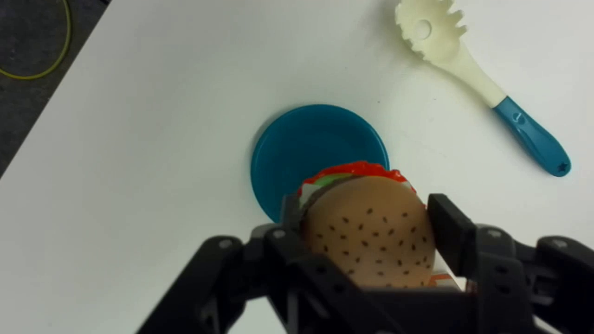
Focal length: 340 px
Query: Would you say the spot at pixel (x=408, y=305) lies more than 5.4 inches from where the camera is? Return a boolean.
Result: false
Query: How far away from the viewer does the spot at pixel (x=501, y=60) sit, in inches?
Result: 9.1
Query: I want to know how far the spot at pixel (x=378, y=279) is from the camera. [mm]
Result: 148
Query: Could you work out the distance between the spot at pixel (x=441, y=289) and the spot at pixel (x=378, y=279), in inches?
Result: 2.1
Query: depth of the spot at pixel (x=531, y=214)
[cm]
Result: 25.3
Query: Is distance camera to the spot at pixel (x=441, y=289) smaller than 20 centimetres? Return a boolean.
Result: true
